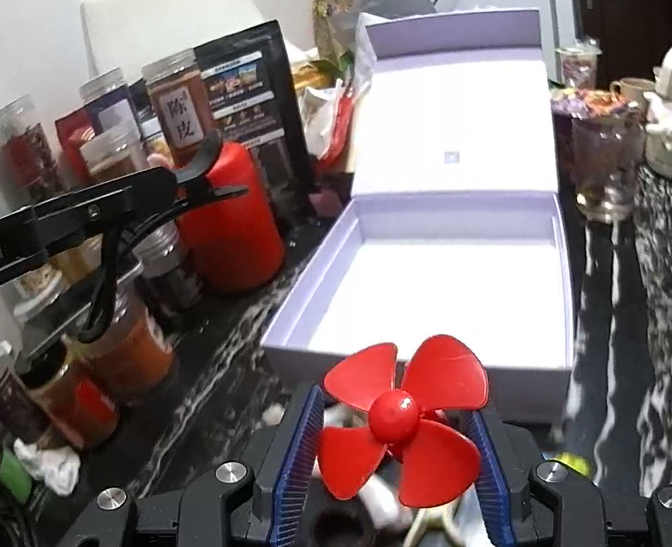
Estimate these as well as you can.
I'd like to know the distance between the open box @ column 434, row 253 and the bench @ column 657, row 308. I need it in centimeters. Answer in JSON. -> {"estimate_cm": 23.3}
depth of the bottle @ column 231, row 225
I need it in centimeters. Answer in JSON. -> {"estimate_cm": 42.2}
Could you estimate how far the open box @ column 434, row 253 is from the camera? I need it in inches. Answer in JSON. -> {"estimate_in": 16.8}
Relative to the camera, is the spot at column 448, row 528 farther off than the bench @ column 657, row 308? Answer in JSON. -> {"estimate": false}
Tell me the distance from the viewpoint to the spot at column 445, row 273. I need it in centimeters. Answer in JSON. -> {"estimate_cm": 39.7}
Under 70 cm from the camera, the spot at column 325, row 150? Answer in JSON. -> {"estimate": true}
